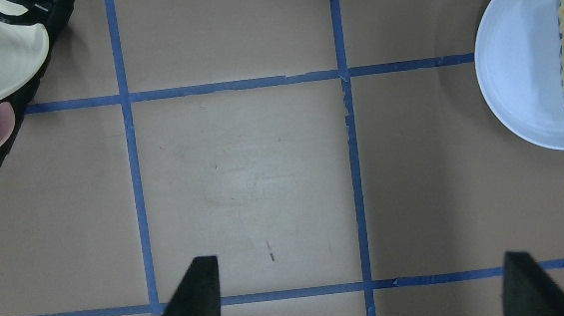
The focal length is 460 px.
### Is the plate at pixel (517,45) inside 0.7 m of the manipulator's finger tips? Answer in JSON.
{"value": true}

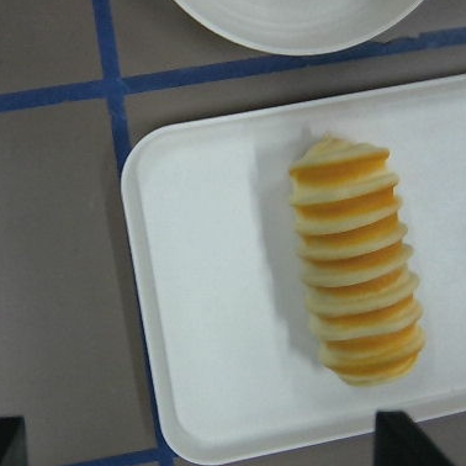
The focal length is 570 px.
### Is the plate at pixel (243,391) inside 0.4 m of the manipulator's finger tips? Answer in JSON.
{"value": true}

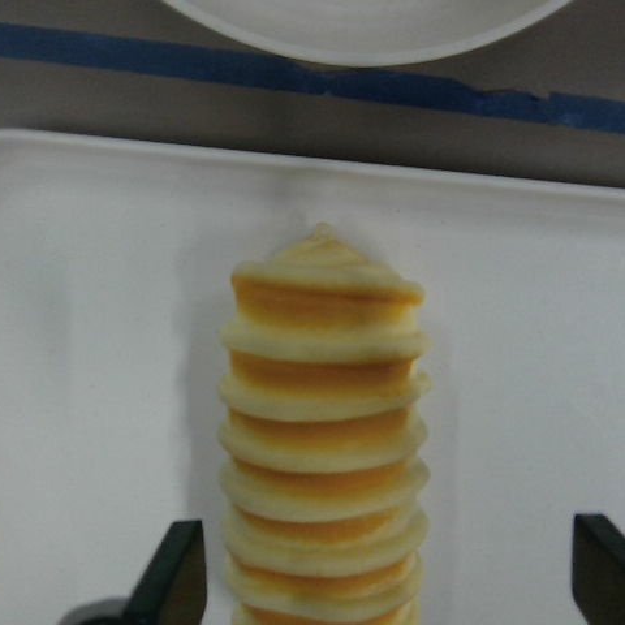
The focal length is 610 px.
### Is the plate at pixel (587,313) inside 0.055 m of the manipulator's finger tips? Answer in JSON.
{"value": false}

